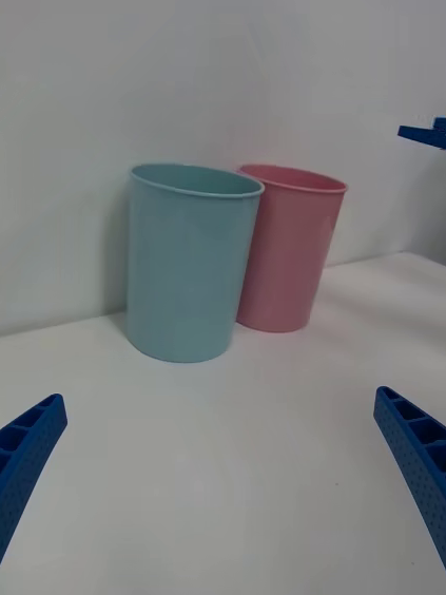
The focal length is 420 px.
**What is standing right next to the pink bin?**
A light blue bin

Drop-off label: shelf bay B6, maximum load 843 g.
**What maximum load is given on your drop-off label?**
The maximum load is 843 g.

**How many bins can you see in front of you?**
There are two bins.

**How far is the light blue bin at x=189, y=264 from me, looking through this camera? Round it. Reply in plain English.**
45 cm from the camera.

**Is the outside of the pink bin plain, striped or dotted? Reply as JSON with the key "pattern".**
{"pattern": "plain"}

